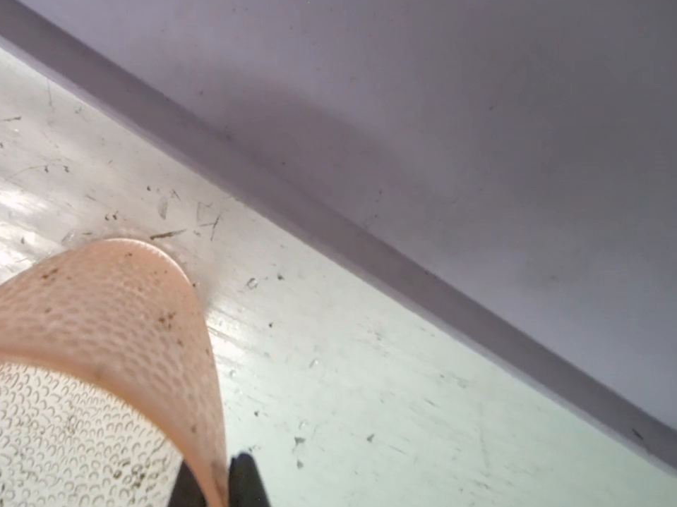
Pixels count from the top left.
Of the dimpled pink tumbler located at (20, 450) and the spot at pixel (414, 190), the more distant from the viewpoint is the spot at pixel (414, 190).
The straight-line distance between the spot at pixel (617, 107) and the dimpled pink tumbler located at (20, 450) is eighteen centimetres.
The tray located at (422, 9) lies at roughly thirteen centimetres from the camera.
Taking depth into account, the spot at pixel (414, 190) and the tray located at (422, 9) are five centimetres apart.
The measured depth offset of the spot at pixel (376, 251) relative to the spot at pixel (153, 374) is seven centimetres.
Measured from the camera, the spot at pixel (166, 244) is fourteen centimetres away.
